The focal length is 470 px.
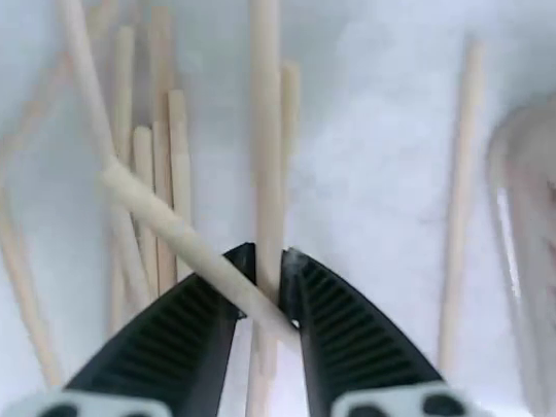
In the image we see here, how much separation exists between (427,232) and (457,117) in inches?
1.59

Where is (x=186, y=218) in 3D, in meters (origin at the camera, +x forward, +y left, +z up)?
(0.165, 0.032, -0.004)

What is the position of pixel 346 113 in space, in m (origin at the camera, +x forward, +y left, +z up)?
(0.150, -0.022, 0.030)

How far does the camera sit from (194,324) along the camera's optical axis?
0.103 m

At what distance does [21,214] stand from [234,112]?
8.7 cm

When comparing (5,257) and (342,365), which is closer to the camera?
(342,365)

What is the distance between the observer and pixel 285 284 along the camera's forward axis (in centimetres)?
12.5

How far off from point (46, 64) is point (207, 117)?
5.2 centimetres

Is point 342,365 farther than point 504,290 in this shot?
No

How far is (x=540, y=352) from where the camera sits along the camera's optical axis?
178 mm

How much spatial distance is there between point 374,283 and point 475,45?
0.088 metres

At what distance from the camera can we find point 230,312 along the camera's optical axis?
0.114 meters

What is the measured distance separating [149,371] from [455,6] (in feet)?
0.425

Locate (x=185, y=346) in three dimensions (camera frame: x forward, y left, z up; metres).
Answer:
(0.096, 0.019, -0.028)

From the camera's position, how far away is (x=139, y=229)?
0.169 m

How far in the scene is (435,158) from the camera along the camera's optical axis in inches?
6.09

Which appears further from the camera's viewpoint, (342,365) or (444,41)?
(444,41)

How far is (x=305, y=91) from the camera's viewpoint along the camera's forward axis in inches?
5.78

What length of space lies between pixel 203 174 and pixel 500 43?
4.06 inches

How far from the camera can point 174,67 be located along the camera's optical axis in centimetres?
14.6

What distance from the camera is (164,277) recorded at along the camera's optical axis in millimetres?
175
